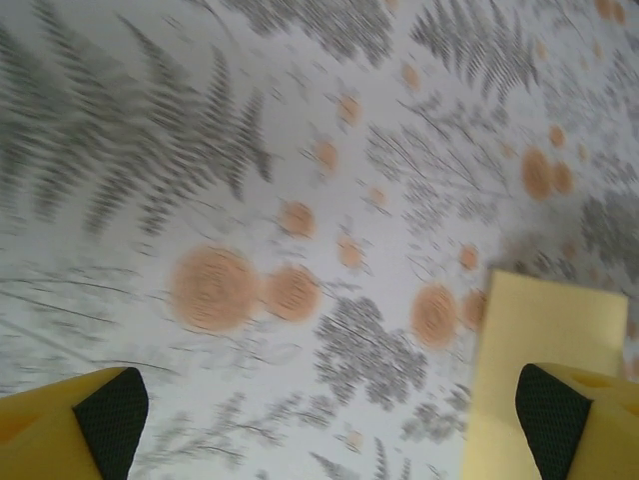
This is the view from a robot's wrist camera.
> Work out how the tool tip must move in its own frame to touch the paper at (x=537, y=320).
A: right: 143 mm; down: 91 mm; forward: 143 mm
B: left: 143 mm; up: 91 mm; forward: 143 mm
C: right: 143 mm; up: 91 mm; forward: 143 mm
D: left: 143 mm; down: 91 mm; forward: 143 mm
A
